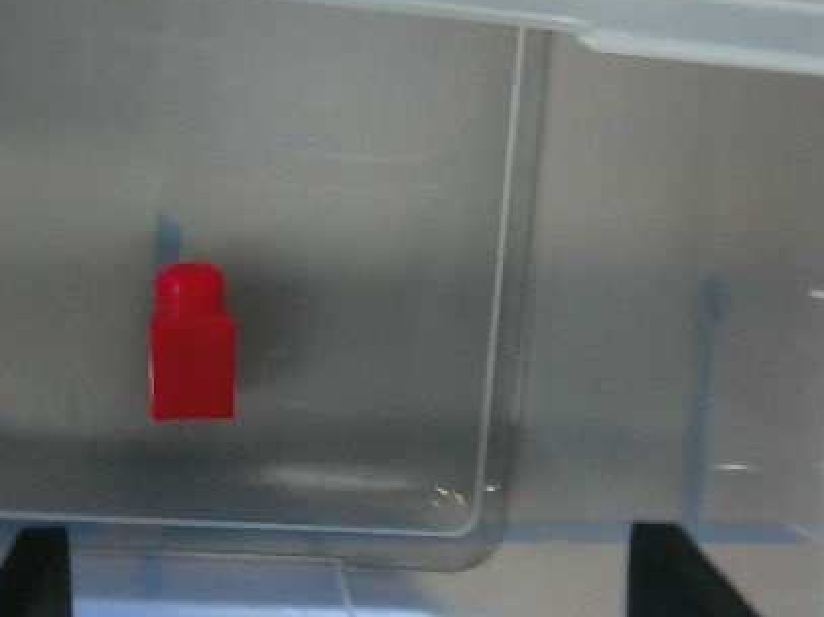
Query: Check whether the end effector's approach axis comes within 2.3 cm of the red block located at [193, 341].
Result: No.
Query: What is the depth value of the red block located at [193, 341]? In cm, please. Digits only.
Result: 34.5
